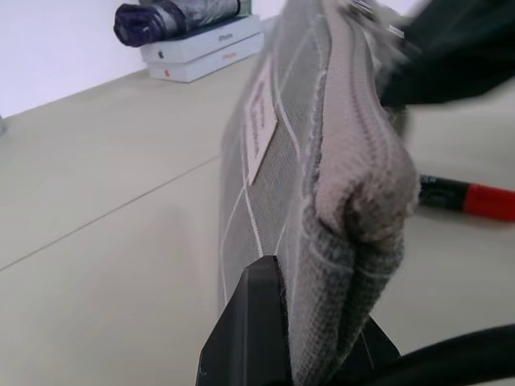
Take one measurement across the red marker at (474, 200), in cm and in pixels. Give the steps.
Actual span ~ 1.8 cm
Edge pixels: (472, 215), (477, 184)
Span in pixels = sqrt((477 - 472)**2 + (215 - 184)**2) = 31 px
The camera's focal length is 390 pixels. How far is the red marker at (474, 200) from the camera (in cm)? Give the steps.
Depth = focal length * actual span / span in pixels = 390 * 1.8 / 31 = 22.6 cm
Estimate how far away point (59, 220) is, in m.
0.292
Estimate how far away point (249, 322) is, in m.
0.065
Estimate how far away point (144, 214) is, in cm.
27.8
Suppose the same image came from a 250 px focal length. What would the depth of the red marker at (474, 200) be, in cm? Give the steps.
Depth = focal length * actual span / span in pixels = 250 * 1.8 / 31 = 14.5 cm
